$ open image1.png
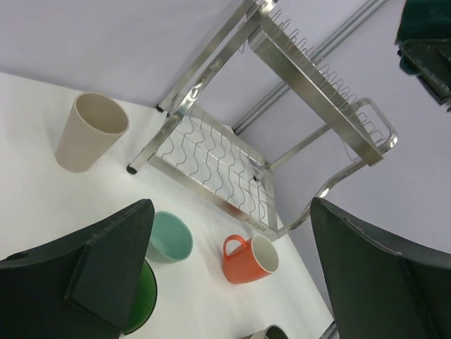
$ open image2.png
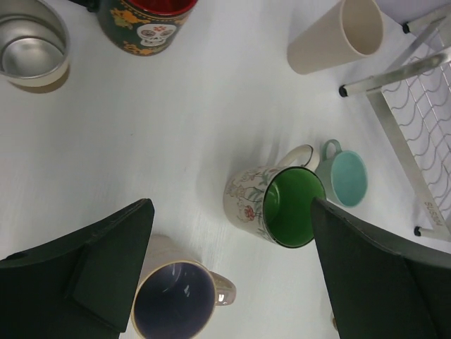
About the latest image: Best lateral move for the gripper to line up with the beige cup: right.
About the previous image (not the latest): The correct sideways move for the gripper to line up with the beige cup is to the left.
